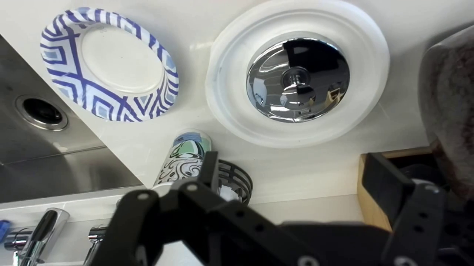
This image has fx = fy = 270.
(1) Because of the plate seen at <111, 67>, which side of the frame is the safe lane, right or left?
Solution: right
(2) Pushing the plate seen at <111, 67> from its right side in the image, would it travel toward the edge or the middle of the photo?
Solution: the edge
